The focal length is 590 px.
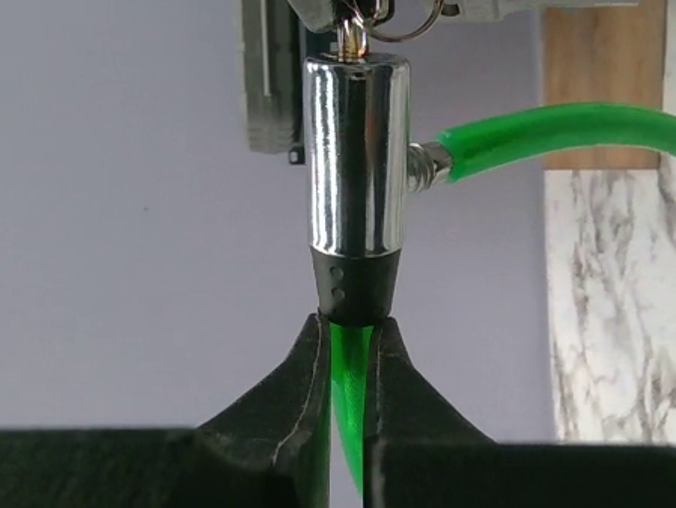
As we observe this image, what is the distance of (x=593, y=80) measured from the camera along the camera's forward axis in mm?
582

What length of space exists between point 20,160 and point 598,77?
2.095 feet

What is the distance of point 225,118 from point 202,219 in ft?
0.40

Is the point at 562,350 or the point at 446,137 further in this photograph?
the point at 562,350

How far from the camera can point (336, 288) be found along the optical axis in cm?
13.1

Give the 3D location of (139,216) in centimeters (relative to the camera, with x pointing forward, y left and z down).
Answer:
(71.0, 23.2, -4.4)

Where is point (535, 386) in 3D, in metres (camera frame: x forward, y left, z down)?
(0.759, -0.261, 0.175)

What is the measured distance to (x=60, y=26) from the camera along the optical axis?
69.5 cm

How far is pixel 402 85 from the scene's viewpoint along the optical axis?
0.377ft

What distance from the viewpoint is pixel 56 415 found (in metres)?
0.71

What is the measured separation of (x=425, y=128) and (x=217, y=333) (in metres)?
0.36

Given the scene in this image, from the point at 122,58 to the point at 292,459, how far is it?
2.391ft

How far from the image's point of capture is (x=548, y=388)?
76.0cm

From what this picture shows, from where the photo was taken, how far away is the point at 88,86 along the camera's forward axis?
0.70m

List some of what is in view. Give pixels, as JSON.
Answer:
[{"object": "green cable", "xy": [621, 127]}]

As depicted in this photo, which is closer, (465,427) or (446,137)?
(465,427)

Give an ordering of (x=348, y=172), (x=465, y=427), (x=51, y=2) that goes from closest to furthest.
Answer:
(x=465, y=427) → (x=348, y=172) → (x=51, y=2)

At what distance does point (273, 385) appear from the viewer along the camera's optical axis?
98 millimetres
